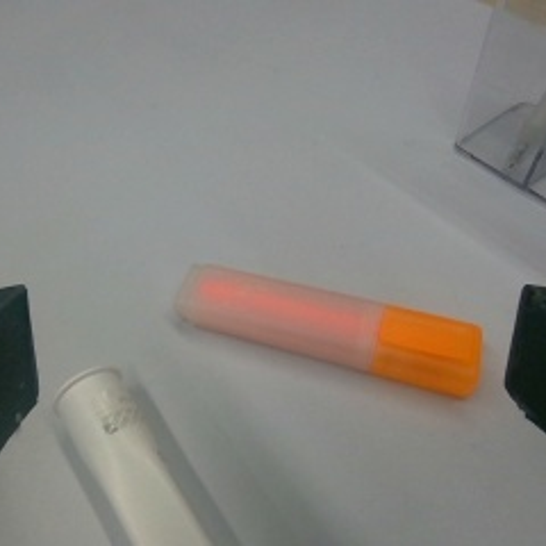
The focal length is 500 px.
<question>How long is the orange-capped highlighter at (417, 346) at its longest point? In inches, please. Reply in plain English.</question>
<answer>The span of the orange-capped highlighter at (417, 346) along its longest direction is 4.4in.</answer>
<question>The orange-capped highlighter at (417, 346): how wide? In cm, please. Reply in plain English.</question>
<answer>The orange-capped highlighter at (417, 346) is roughly 2.5cm across.</answer>
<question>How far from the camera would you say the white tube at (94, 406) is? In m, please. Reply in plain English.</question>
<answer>The z-distance from the camera to the white tube at (94, 406) is 0.164m.</answer>
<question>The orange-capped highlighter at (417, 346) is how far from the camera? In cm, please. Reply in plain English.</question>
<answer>The orange-capped highlighter at (417, 346) sits 17.3cm from the camera.</answer>
